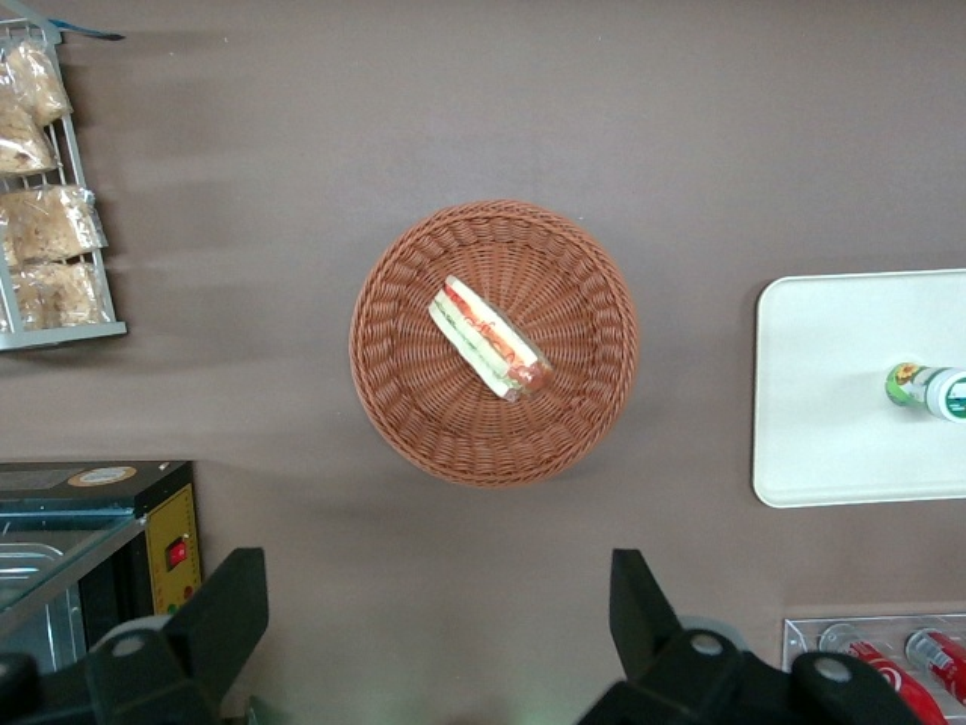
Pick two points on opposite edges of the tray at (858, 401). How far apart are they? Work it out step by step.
Real span ~ 25.6 cm
Endpoints: (858, 274), (858, 503)
Span in pixels = 503 - 274 = 229 px
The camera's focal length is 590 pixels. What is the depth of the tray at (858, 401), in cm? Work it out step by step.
Depth = focal length * real span / span in pixels = 590 * 25.6 / 229 = 66.0 cm
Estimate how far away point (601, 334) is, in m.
0.588
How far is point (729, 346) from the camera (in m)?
0.628
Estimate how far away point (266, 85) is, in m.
0.576
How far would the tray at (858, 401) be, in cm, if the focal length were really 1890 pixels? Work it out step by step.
Depth = focal length * real span / span in pixels = 1890 * 25.6 / 229 = 211.3 cm
